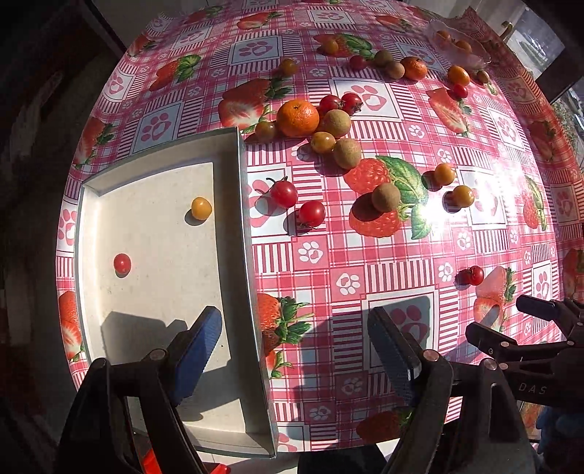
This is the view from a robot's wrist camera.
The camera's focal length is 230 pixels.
The actual distance between the shallow white rectangular tray near (230, 226) and the bright orange mandarin near (298, 117) is close to 11.3 cm.
The shallow white rectangular tray near (230, 226) appears at a camera distance of 19.3 cm.
Depth-wise, of point (154, 358) and the bright orange mandarin near (298, 117), the nearer is point (154, 358).
The distance between the lens and point (424, 174) is 19.2 cm.
By my estimate, point (144, 318) is 18.5 cm from the camera.
In camera coordinates, point (130, 267) has a depth of 18.7 cm.
Point (288, 391) has a depth from the camera of 17.5 cm.
